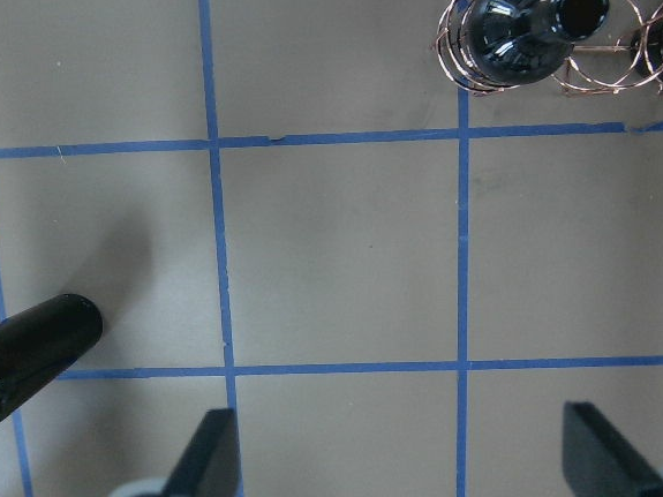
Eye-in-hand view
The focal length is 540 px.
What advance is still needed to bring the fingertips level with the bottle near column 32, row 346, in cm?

28.8 centimetres

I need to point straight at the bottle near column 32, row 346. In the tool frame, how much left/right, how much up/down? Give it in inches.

left by 11.4 inches and down by 3.2 inches

